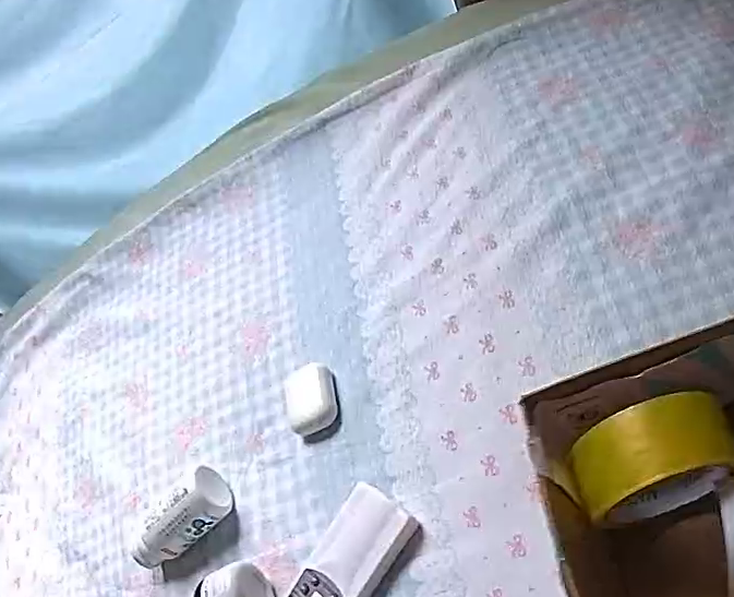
1. If you stretched a string from the yellow tape roll at (652, 453) straight to the spot at pixel (465, 415), how long would it be?
A) 62 cm B) 19 cm C) 34 cm
B
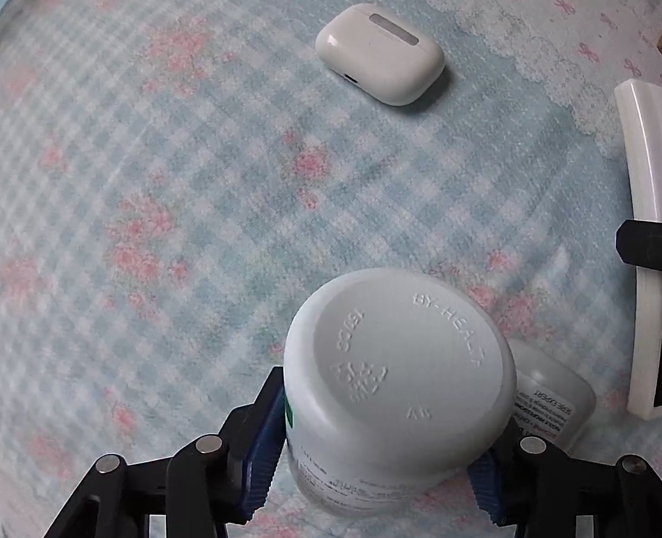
2. If you stretched a string from the spot at pixel (422, 208) straight to the white earbud case at (381, 53), how long would it be?
A) 5 cm B) 12 cm C) 7 cm
C
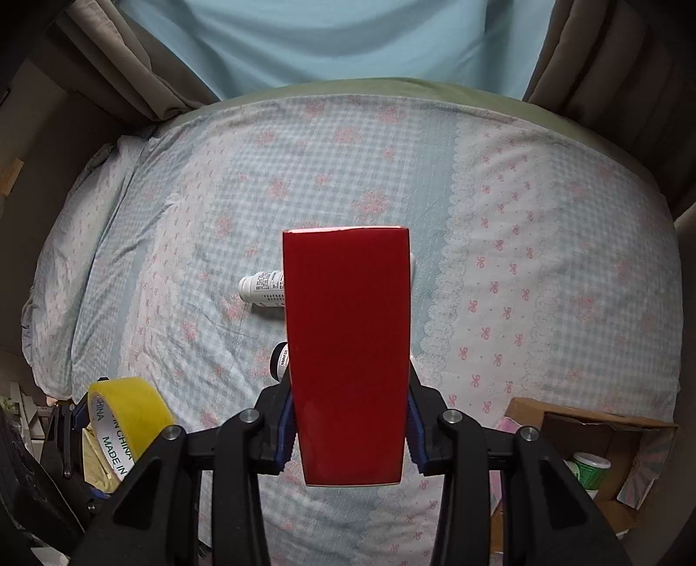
3. If you stretched a string from the white bottle at (262, 291) straight to the red carton at (348, 348), how long would it be?
A) 28 cm B) 45 cm
A
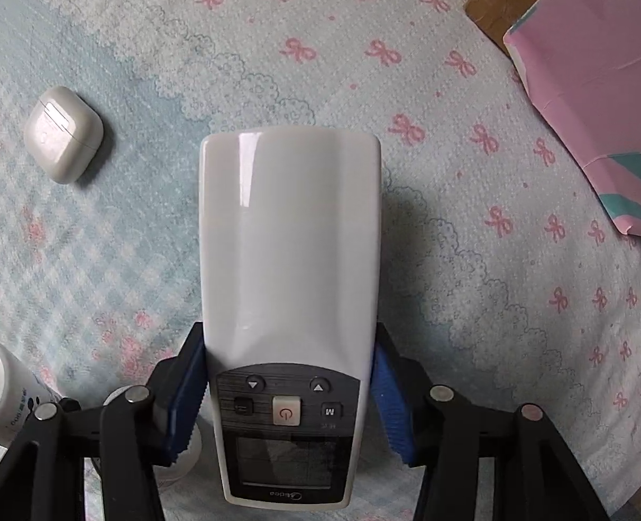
4. If you stretched a string from the white air-conditioner remote at (288, 257) straight to the spot at pixel (518, 255), how long would it be?
A) 12 cm B) 8 cm C) 5 cm
A
